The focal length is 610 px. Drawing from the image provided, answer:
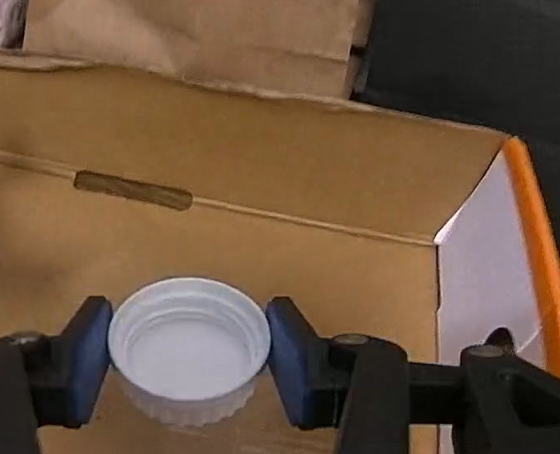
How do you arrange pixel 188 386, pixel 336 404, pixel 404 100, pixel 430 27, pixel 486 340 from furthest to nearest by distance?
pixel 404 100 > pixel 430 27 > pixel 486 340 > pixel 188 386 > pixel 336 404

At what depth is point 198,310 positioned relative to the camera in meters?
0.141

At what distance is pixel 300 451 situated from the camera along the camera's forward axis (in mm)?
213

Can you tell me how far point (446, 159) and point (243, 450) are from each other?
14.2 cm

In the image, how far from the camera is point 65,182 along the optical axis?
11.34 inches

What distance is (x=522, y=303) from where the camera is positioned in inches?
7.79

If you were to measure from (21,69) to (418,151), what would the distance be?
18.0 cm

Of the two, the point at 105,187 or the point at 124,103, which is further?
the point at 105,187

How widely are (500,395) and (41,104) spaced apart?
0.245 metres

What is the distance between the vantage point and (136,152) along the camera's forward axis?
277 millimetres

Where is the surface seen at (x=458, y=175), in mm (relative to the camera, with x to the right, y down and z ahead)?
(78, -21, 259)

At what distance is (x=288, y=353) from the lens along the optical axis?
0.386 feet

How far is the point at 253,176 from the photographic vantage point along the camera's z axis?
276mm

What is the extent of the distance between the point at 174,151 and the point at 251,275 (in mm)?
66

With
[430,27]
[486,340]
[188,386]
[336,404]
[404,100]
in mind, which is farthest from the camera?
[404,100]

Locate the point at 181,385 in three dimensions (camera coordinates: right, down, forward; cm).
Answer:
(-2.0, 3.3, 12.4)

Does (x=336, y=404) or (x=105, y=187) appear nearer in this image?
(x=336, y=404)

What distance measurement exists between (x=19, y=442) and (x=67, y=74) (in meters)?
0.217

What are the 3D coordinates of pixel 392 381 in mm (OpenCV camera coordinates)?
(17, 23, 87)

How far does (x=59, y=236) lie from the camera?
10.43 inches

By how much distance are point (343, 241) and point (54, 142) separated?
0.146 m

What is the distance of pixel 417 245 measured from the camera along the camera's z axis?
0.289 metres
